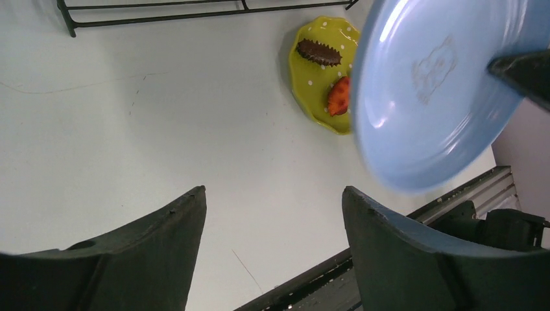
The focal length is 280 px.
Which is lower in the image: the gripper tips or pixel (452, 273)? pixel (452, 273)
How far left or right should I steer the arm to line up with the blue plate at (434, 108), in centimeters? 13.0 right
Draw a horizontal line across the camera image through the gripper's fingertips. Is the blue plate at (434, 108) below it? no
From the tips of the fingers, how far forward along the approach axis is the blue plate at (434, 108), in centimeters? 9.3
